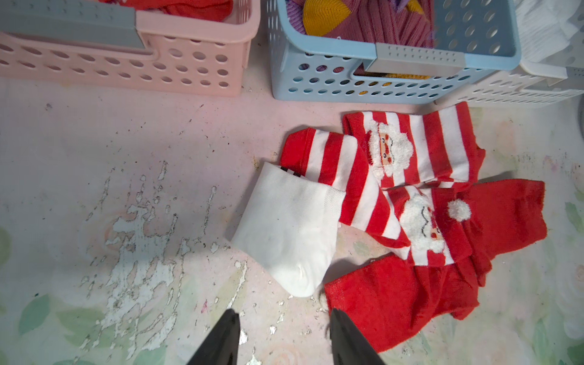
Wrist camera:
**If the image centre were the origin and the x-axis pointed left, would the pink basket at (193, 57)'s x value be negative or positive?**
positive

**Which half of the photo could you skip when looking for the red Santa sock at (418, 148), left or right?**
left

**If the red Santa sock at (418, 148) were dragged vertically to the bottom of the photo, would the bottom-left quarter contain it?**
no

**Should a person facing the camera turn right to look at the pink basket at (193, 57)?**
yes

